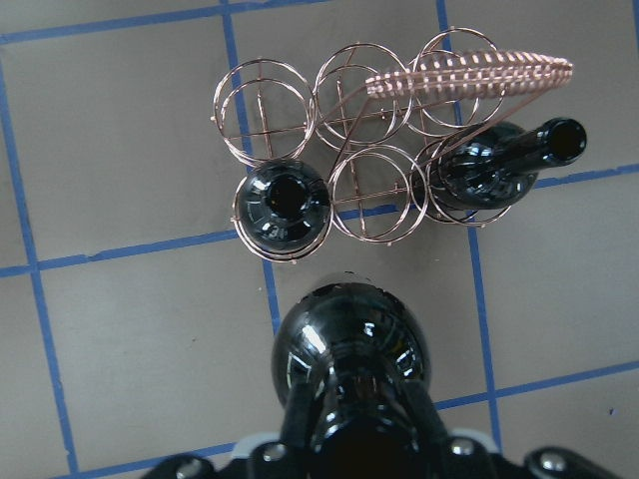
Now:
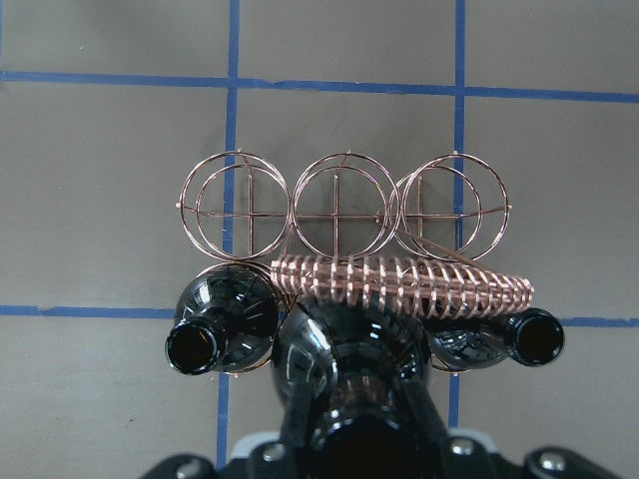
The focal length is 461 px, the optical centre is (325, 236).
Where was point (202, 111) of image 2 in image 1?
[201, 41]
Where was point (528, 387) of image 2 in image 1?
[540, 244]
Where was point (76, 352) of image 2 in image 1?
[130, 289]
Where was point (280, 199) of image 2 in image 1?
[290, 112]
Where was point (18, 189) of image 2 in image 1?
[40, 146]
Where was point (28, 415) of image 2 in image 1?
[98, 355]
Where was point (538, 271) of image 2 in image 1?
hidden
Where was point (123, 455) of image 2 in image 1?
[193, 372]
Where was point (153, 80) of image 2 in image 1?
[148, 19]
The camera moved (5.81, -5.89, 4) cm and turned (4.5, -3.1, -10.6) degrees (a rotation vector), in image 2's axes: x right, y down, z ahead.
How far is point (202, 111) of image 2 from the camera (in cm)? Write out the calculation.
Same point in image 1: (201, 41)
Lens distortion: small
Without the rotation = (201, 41) rotated by (-4.5, 3.1, 10.6) degrees = (264, 68)
Shift in x = 264 − 202 = 62 px
Pixels from centre = 264 − 325 = -61 px
Depth = (focal length × move right − pixels from centre × move ahead) / shift = (461 × 5.81 − (-61) × 4) / 62 = (2678.41 − (-244)) / 62 = 2922.41 / 62 = 47.1 cm
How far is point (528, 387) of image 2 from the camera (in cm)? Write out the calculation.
Same point in image 1: (540, 244)
Lens distortion: small
Without the rotation = (540, 244) rotated by (-4.5, 3.1, 10.6) degrees = (564, 324)
Shift in y = 324 − 387 = -63 px
Pixels from centre = 324 − 236 = 88 px
Depth = (focal length × move down − pixels from centre × move ahead) / shift = (461 × (-5.89) − 88 × 4) / (-63) = (-2715.29 − 352) / (-63) = -3067.29 / (-63) = 48.7 cm
